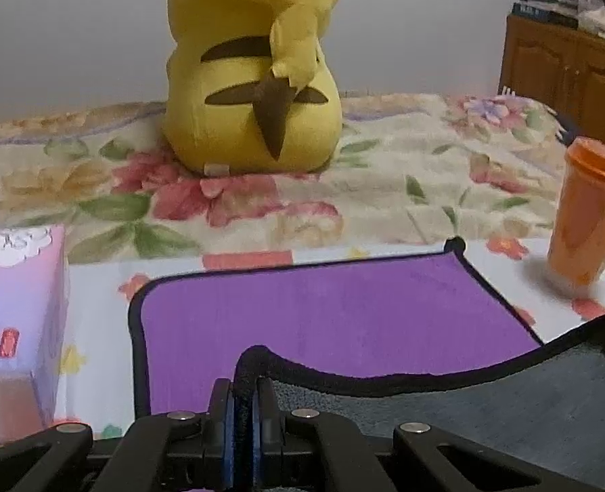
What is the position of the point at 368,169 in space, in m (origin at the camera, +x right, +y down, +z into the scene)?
(0.091, -0.106, 0.685)

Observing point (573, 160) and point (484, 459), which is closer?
point (484, 459)

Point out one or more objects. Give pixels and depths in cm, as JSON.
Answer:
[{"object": "purple towel", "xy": [329, 314], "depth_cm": 37.0}, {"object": "yellow plush toy", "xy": [256, 34], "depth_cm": 58.1}, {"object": "grey underside", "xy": [546, 415], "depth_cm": 22.5}, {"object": "floral bedspread", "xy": [412, 183], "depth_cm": 66.8}]

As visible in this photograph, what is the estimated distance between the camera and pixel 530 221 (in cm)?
60.9

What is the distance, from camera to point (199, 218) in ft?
1.738

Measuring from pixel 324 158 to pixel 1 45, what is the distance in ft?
4.125

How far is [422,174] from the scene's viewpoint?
2.309 ft

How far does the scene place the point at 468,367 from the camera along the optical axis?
1.084ft

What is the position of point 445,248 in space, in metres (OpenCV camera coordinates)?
(0.140, 0.001, 0.480)

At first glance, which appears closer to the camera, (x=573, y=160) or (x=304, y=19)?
(x=573, y=160)

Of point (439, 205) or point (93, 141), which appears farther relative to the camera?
point (93, 141)

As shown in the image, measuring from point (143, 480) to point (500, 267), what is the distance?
1.492 feet

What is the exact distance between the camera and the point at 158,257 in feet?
1.507

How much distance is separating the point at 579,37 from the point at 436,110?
0.961 meters

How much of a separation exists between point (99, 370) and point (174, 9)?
519mm

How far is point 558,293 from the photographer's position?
439 millimetres

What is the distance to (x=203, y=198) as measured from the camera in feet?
1.852

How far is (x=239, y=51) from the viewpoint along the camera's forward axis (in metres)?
0.586
